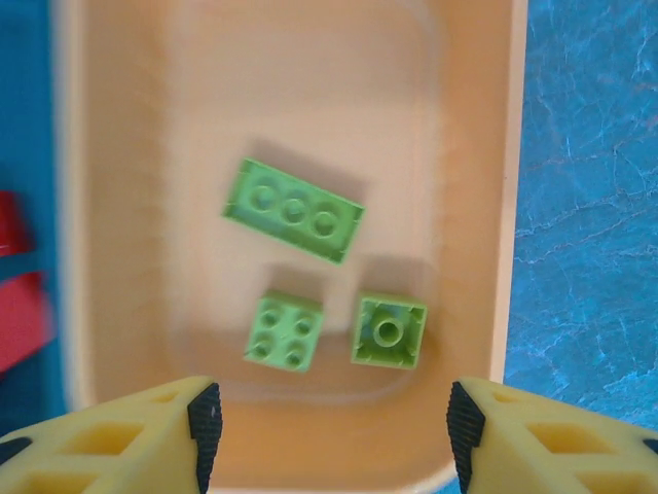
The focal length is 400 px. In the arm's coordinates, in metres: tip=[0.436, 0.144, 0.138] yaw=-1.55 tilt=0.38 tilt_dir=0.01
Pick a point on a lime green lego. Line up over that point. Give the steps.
Lime green lego: at (270, 201)
Spot straight below the gripper: (333, 294)
Offset right in the picture: about -0.030 m
Offset up in the picture: about 0.049 m
Picture right, in the arm's axes = (cos(yaw), sin(yaw)) = (cos(-1.55), sin(-1.55)) = (0.021, -1.000)
Picture up, in the arm's axes = (-sin(yaw), cos(yaw)) = (1.000, 0.021)
Move = offset right * picture right + offset up * picture up = -0.030 * (0.021, -1.000) + 0.049 * (1.000, 0.021) = (0.048, 0.031) m
Target = tip + move = (0.436, 0.144) + (0.048, 0.031) = (0.484, 0.175) m
Length of the move = sqrt(0.048^2 + 0.031^2) = 0.057 m
Lined up before moving (within 0.02 m)? 0.057 >= 0.02, so no
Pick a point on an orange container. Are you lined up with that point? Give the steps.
Orange container: at (385, 102)
Spot straight below the gripper: (333, 294)
Offset right in the picture: about 0.026 m
Offset up in the picture: about 0.098 m
Picture right, in the arm's axes = (cos(yaw), sin(yaw)) = (cos(-1.55), sin(-1.55)) = (0.021, -1.000)
Picture up, in the arm's axes = (-sin(yaw), cos(yaw)) = (1.000, 0.021)
Move = offset right * picture right + offset up * picture up = 0.026 * (0.021, -1.000) + 0.098 * (1.000, 0.021) = (0.099, -0.024) m
Target = tip + move = (0.436, 0.144) + (0.099, -0.024) = (0.535, 0.120) m
Length of the move = sqrt(0.099^2 + (-0.024)^2) = 0.102 m
Lined up (within 0.02 m)? 0.102 >= 0.02, so no
